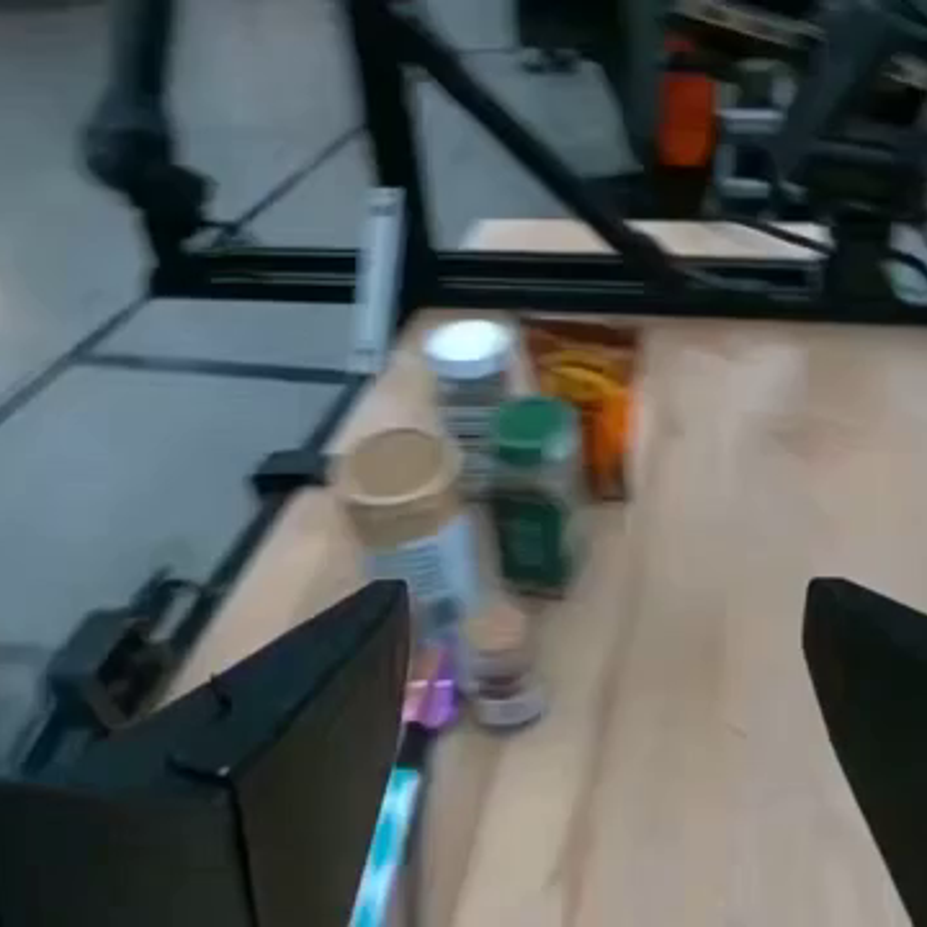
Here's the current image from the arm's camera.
Would packing the white-lidded spice jar at pixel [397, 467] away shrink the tally of items right of the gripper in the camera's view? No.
If the robot exchanged the positions of the orange taco seasoning packet at pixel [585, 351] and the white-lidded spice jar at pixel [397, 467], would the white-lidded spice jar at pixel [397, 467] appear on the right or left of the orange taco seasoning packet at pixel [585, 351]? Right.
